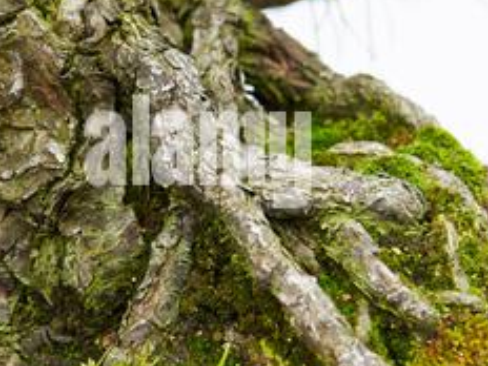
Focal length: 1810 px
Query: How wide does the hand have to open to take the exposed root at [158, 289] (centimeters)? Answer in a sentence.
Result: Side to side, the width of the exposed root at [158, 289] is about 1.7 cm.
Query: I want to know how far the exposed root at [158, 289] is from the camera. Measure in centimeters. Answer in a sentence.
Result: The depth of the exposed root at [158, 289] is 72.3 cm.
